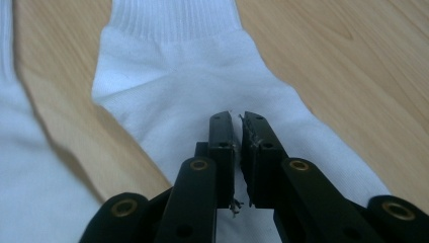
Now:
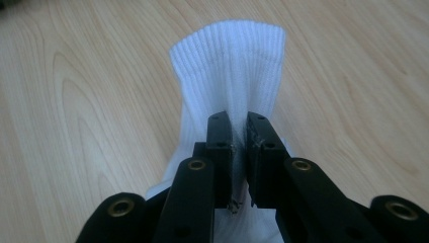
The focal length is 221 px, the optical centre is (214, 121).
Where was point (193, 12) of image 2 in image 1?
out of view
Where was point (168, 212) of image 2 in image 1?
on the gripper
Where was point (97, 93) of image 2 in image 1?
out of view
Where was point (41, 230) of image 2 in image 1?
out of view
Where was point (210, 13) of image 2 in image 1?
out of view
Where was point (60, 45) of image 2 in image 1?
out of view
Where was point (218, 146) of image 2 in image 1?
on the gripper
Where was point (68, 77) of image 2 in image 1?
out of view
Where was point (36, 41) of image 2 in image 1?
out of view
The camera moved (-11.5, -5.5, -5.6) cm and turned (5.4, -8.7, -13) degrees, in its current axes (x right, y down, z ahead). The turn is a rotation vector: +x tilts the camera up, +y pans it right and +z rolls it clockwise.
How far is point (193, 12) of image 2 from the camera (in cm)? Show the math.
Match in image 1: out of view, so can't triangulate
Depth by eye ≈ 21.6 cm
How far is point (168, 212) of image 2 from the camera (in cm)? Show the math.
Match in image 1: it moves with the camera, so can't triangulate
Depth by eye ≈ 5.3 cm
